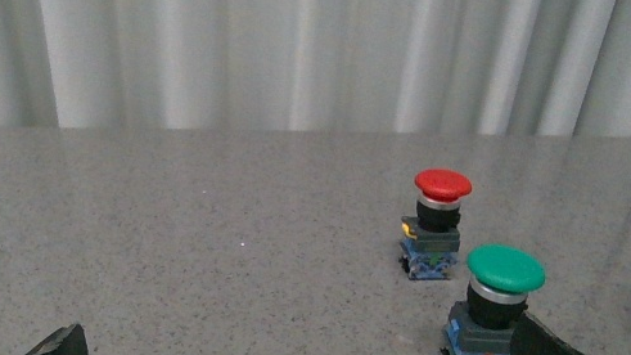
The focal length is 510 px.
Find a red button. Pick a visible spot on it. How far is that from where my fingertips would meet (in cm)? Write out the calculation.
Where the fingertips would meet: pixel (294, 322), depth ≈ 10.2 cm
Red button: pixel (444, 185), depth ≈ 35.2 cm
Ahead = object depth − fingertip depth = 35.2 − 10.2 = 25.0 cm
Right of the fingertips ≈ 12.8 cm
Down from the fingertips ≈ -4.8 cm
Straight-line distance = √(ahead² + right² + down²) = √(25.0² + 12.8² + (-4.8)²) = 28.5 cm
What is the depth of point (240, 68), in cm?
66.4
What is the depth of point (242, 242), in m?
0.432
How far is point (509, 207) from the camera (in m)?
0.489
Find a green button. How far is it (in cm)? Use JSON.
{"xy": [506, 269], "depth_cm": 26.6}
